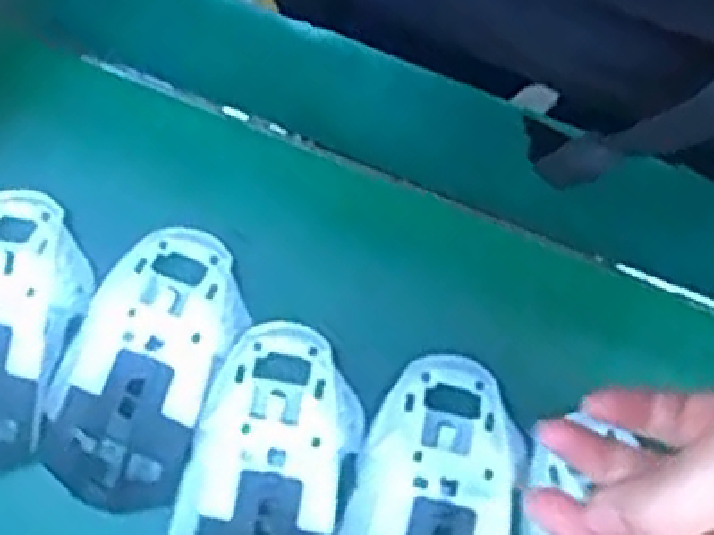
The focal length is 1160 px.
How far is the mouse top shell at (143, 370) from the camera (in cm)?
47.7
